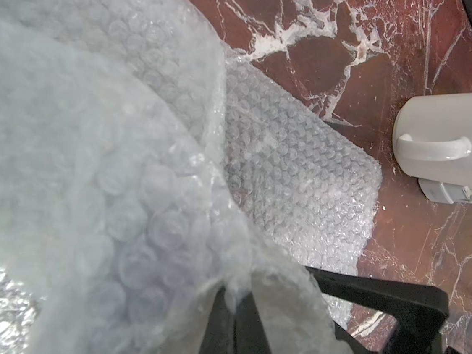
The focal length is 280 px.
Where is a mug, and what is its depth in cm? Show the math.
Location: (453, 131)
Edge pixels: (454, 94), (457, 185)
Apparent size = sqrt((457 - 454)^2 + (185 - 94)^2) = 91 px
True size ≈ 8.1 cm
Depth = focal length * true size / apparent size = 280 * 8.1 / 91 = 24.9 cm
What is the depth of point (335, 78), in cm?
24.8
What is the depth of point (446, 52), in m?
0.360
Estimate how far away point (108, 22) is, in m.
0.146
